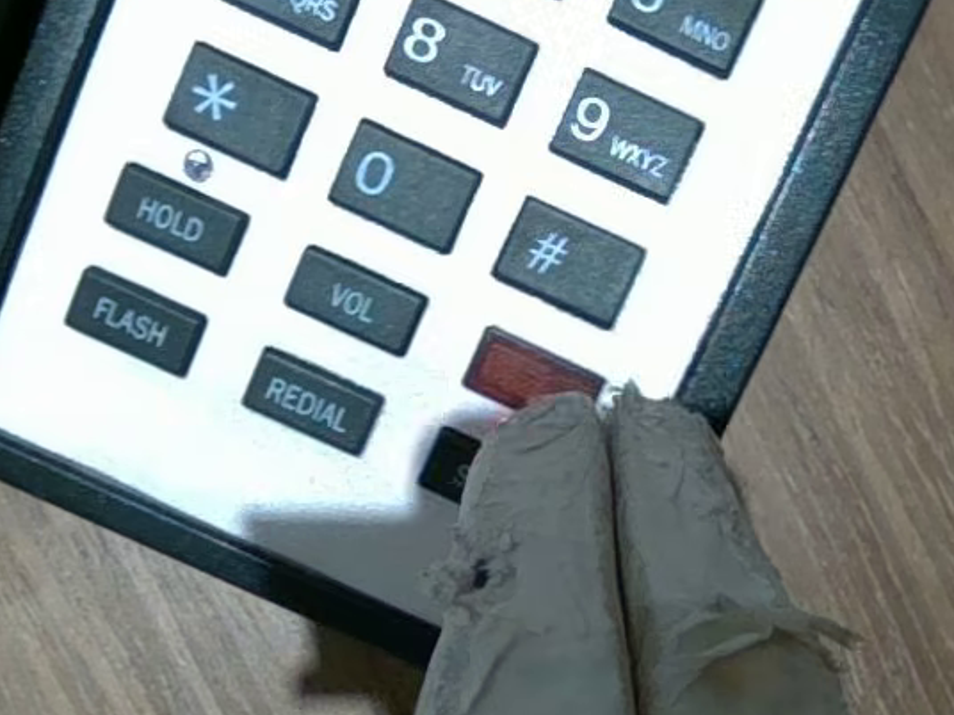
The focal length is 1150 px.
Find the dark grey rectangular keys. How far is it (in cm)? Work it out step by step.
Pixel: (429, 54)
Edge pixels: (400, 31), (520, 86)
Apparent span = sqrt((520 - 400)^2 + (86 - 31)^2) = 132 px
Real span: about 1.4 cm
Depth = focal length * real span / apparent span = 1150 * 1.4 / 132 = 12.2 cm
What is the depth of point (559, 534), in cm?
10.0
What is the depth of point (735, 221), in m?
0.132
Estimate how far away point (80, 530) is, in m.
0.165
